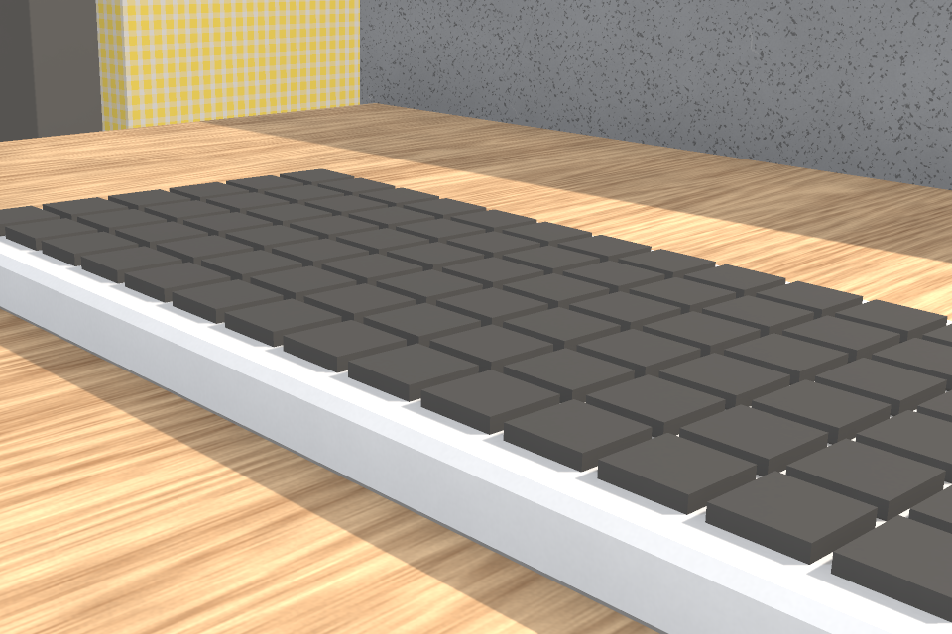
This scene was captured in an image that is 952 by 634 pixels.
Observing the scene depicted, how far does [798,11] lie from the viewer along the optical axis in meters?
0.518

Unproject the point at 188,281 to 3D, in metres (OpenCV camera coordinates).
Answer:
(-0.060, -0.007, 0.271)

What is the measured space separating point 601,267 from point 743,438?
102 millimetres

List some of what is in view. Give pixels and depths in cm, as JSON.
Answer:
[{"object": "keyboard", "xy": [537, 389], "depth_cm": 21.3}]

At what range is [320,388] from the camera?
0.219 meters

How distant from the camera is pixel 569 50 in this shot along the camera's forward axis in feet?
1.963

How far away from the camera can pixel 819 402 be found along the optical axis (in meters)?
0.211

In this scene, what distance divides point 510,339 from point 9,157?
0.331 metres

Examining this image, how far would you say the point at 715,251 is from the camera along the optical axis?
38.5 cm

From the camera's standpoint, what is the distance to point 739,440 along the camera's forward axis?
194 mm

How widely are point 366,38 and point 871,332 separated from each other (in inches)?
18.94

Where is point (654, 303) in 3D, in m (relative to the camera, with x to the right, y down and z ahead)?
(0.037, -0.003, 0.265)

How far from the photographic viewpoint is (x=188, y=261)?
11.53 inches

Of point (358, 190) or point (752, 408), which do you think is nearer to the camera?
point (752, 408)

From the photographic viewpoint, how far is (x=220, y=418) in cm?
24.3

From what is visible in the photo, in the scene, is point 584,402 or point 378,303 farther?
point 378,303

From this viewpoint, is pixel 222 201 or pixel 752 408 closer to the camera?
pixel 752 408

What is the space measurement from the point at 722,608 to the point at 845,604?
0.016m
